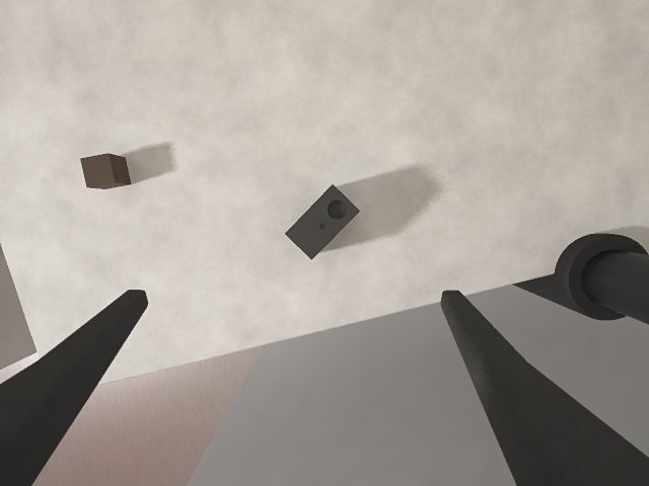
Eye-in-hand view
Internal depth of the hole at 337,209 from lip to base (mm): 6
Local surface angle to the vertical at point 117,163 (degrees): 0
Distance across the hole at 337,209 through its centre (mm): 18
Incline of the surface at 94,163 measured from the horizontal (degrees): 0
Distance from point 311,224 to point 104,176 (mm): 217
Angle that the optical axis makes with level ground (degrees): 84
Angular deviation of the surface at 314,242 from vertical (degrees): 90
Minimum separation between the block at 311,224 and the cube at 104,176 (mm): 182
